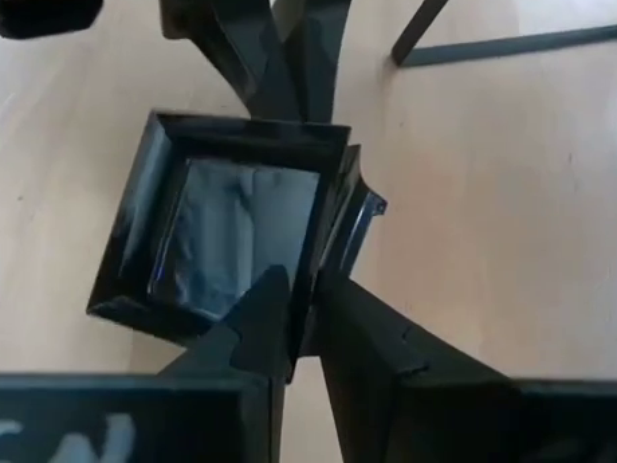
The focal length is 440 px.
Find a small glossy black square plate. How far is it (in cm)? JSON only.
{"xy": [221, 235], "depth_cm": 11.7}
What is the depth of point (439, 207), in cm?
21.2
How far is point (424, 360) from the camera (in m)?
0.063
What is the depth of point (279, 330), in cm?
7.3
